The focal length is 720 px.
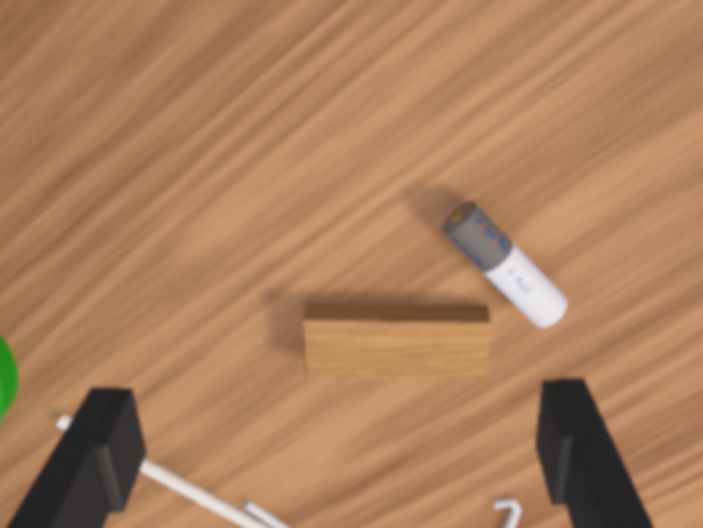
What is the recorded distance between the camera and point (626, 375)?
352mm

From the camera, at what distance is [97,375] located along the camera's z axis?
1.196 ft

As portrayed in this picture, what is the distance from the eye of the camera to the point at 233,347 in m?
0.353

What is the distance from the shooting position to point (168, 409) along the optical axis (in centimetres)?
37.4

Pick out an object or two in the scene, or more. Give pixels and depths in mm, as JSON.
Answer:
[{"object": "block", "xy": [396, 340], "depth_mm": 327}, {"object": "battery", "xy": [504, 265], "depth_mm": 304}]

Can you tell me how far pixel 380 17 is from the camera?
10.81 inches

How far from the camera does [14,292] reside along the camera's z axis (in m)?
0.343
